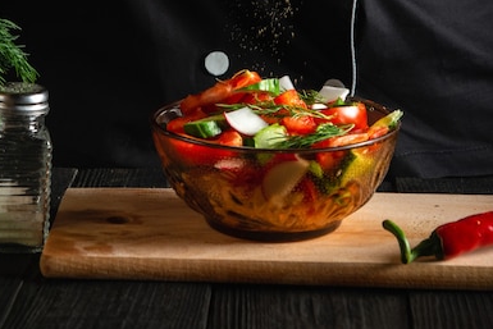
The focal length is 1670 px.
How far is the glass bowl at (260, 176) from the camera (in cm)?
105.6
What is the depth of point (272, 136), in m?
1.057
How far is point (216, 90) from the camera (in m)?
1.133
